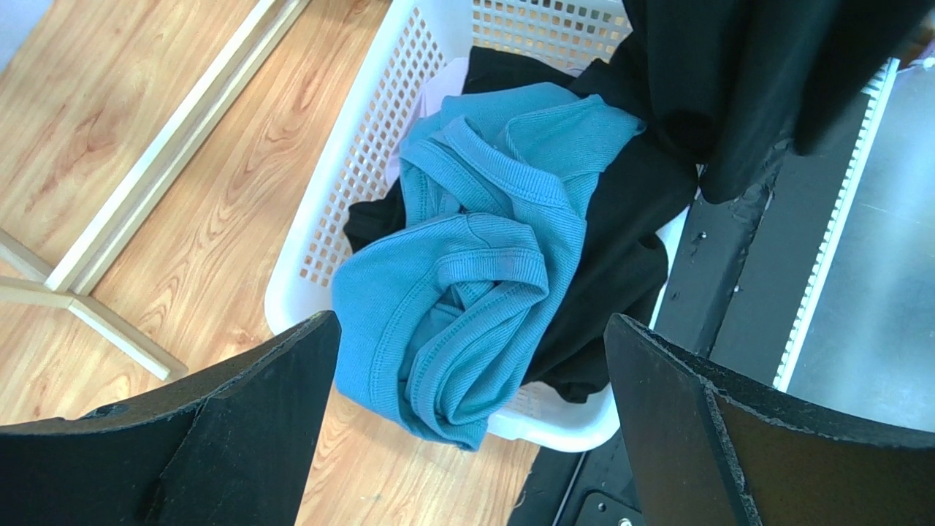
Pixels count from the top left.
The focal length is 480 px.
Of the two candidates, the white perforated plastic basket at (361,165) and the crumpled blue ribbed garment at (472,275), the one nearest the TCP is the crumpled blue ribbed garment.
